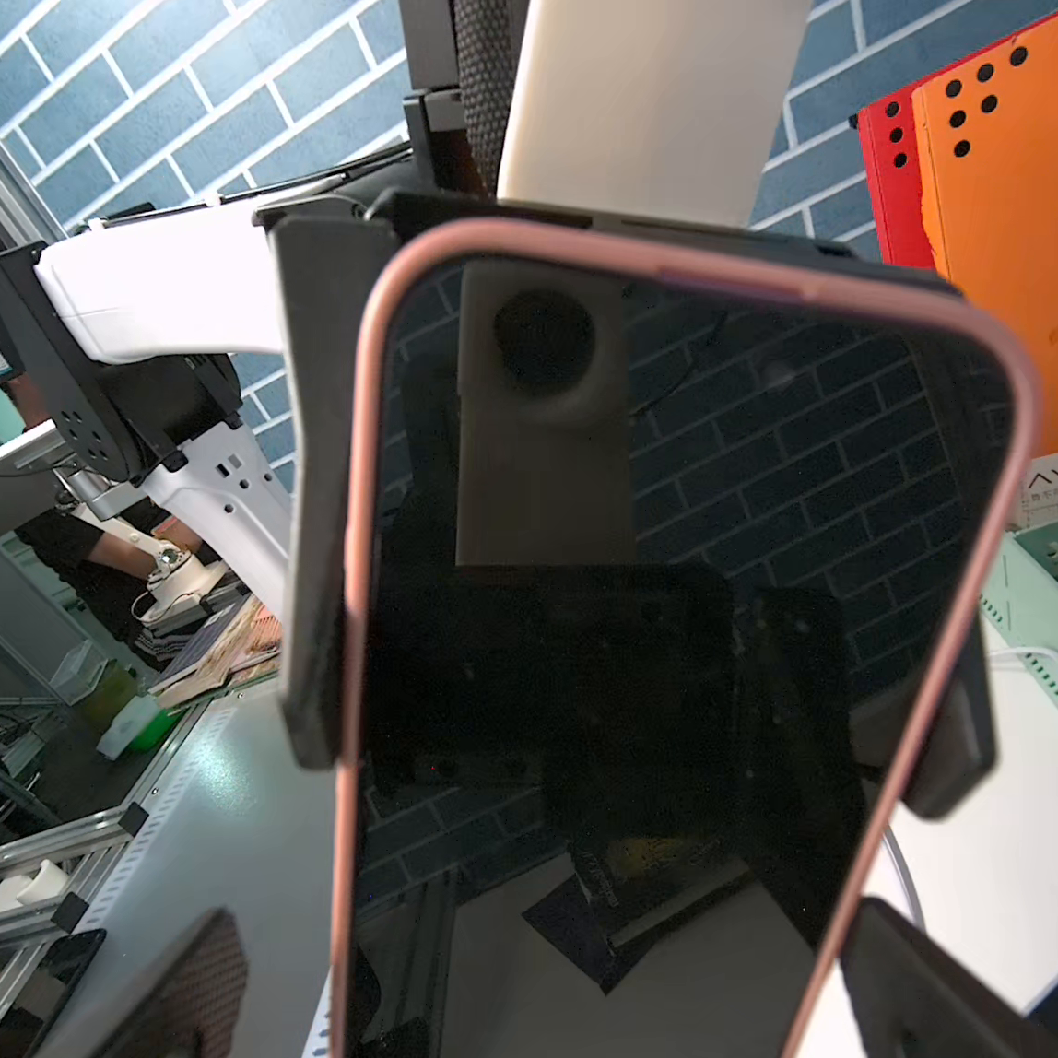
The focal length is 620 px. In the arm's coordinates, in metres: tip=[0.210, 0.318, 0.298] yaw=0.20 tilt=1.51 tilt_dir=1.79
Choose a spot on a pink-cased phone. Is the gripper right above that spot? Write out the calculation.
Pink-cased phone: at (889, 304)
Where the gripper would land: (524, 919)
Offset right in the image ~ 0.065 m
Offset up in the image ~ 0.008 m
Image right, in the arm's axes = (cos(yaw), sin(yaw)) = (cos(0.20), sin(0.20)) = (0.980, 0.199)
Image up, in the arm's axes = (-sin(yaw), cos(yaw)) = (-0.199, 0.980)
Move = offset right * image right + offset up * image up = 0.065 * (0.980, 0.199) + 0.008 * (-0.199, 0.980) = (0.062, 0.021) m
Target = tip + move = (0.210, 0.318) + (0.062, 0.021) = (0.272, 0.339) m
Distance to move = sqrt(0.062**2 + 0.021**2) = 0.065 m
Lined up (within 0.02 m)? 0.065 >= 0.02, so no
